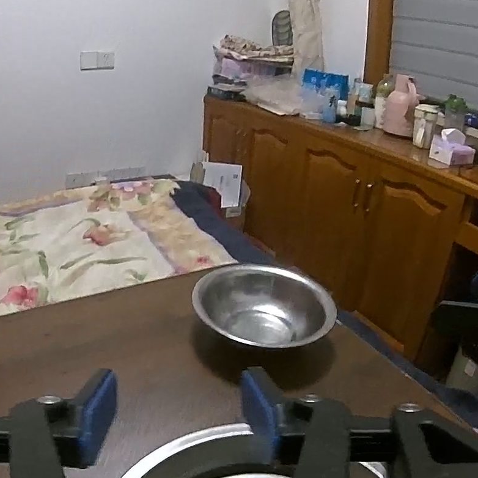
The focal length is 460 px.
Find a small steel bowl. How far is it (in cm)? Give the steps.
Location: (251, 303)
Endpoints: (192, 298), (335, 314)
Size in pixels = √((335 - 192)² + (314 - 298)²) = 144 px
Physical size ≈ 13.5 cm
Depth = focal length × physical size / size in pixels = 460 × 13.5 / 144 = 43.1 cm
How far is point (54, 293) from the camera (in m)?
1.00
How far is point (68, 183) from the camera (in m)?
2.24
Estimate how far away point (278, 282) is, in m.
0.47
